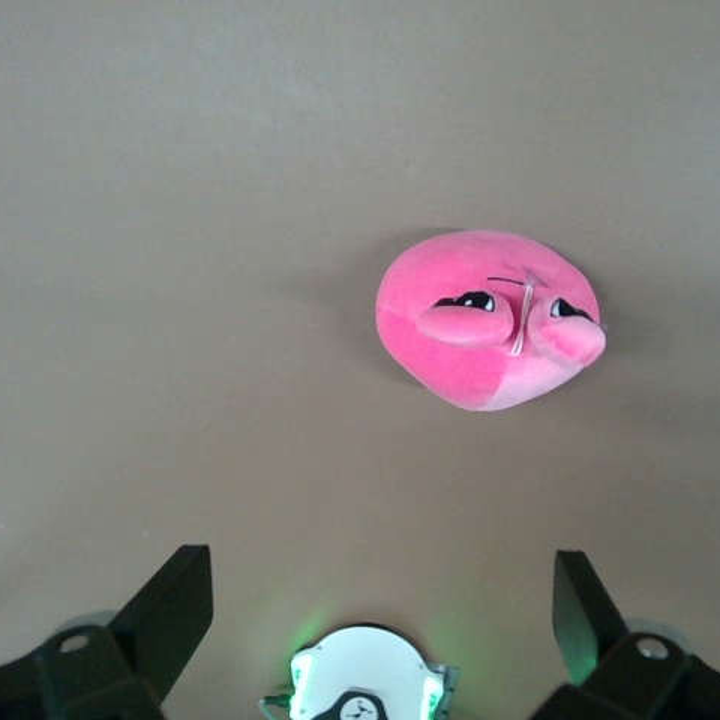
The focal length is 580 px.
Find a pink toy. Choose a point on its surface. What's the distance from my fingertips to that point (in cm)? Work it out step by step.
Where the fingertips would meet: at (383, 586), depth ≈ 16.4 cm
Pink toy: at (483, 314), depth ≈ 36.6 cm
Ahead = object depth - fingertip depth = 36.6 - 16.4 = 20.2 cm
Right of the fingertips ≈ 5.0 cm
Down from the fingertips ≈ -9.5 cm
Distance = √(ahead² + right² + down²) = √(20.2² + 5.0² + (-9.5)²) = 22.9 cm
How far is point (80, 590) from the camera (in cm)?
68.8
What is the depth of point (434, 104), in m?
0.490
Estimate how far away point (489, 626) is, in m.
0.650
